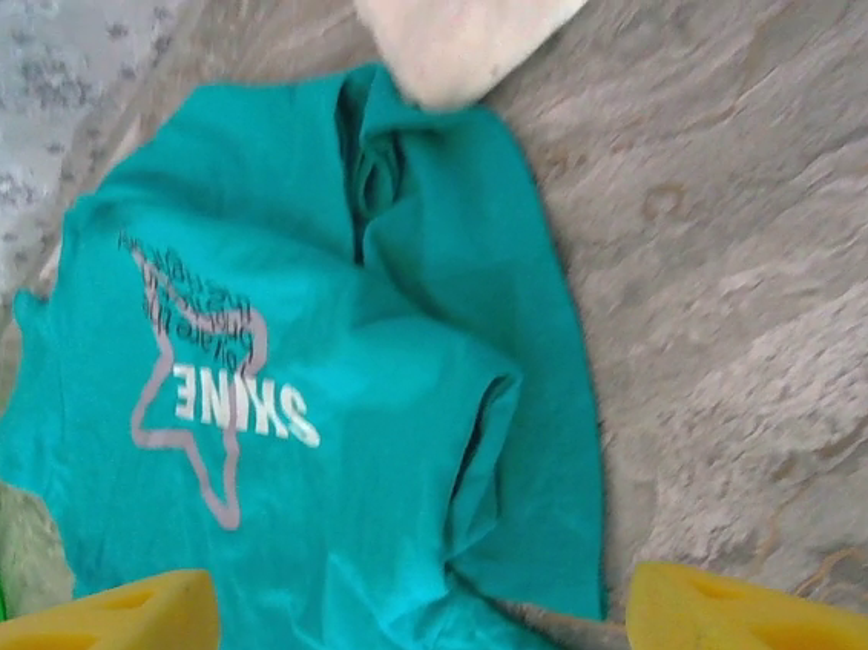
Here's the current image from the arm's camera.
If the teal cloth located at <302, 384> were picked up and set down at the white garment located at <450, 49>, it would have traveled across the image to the right.
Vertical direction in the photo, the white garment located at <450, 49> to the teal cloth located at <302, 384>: down.
